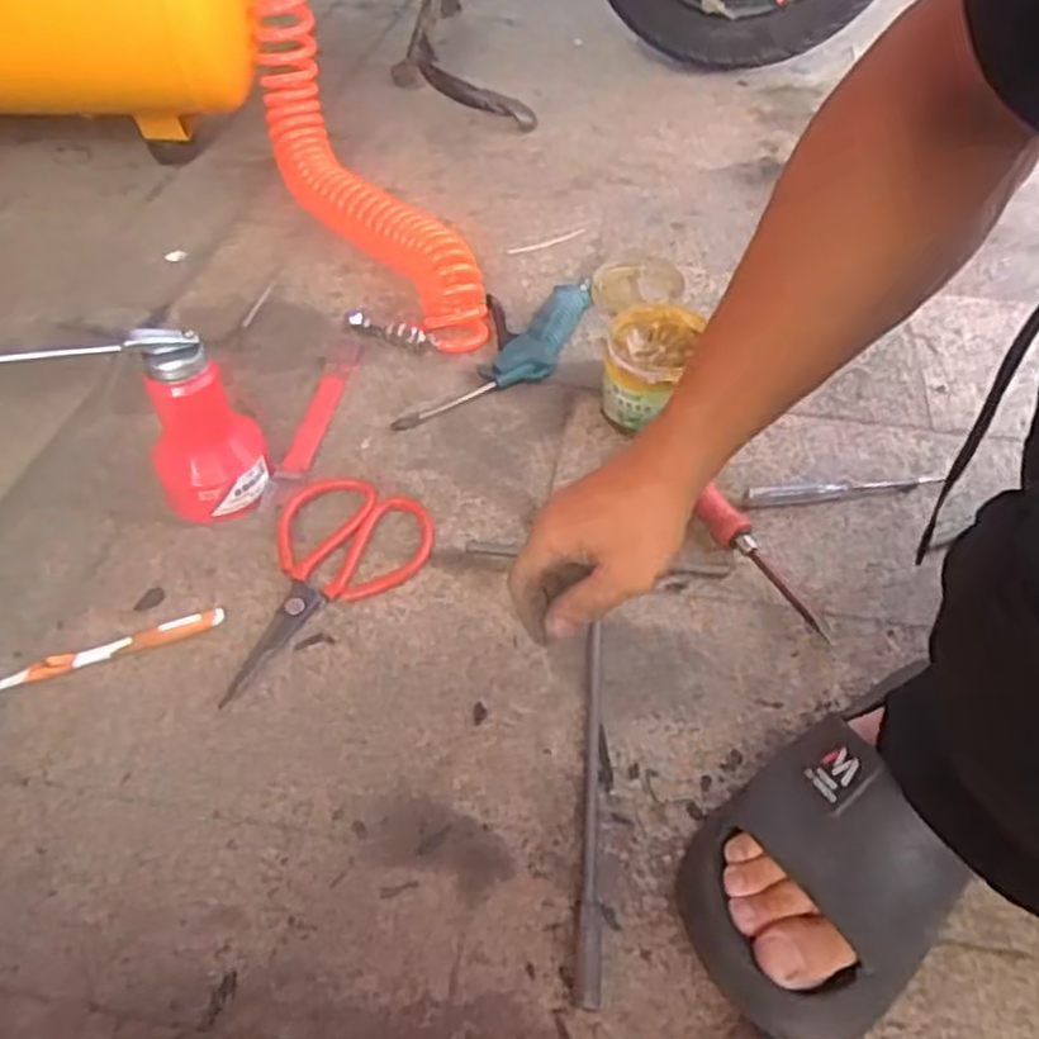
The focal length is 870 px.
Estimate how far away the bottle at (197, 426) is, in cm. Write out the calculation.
Endpoints: (178, 330), (222, 521)
Real size ~ 13.4 cm
Size in the image = sqrt((222 - 178)**2 + (521 - 330)**2) = 196 px
Depth = focal length * real size / size in the image = 870 * 13.4 / 196 = 59.5 cm
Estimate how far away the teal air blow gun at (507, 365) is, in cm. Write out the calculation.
Endpoints: (402, 431), (583, 282)
Real size ~ 20.3 cm
Size in the image = sqrt((583 - 402)**2 + (431 - 282)**2) = 234 px
Depth = focal length * real size / size in the image = 870 * 20.3 / 234 = 75.5 cm
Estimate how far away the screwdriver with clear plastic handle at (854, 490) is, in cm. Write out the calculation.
Endpoints: (740, 499), (945, 480)
Real size ~ 15.6 cm
Size in the image = sqrt((945 - 740)**2 + (499 - 480)**2) = 206 px
Depth = focal length * real size / size in the image = 870 * 15.6 / 206 = 65.9 cm
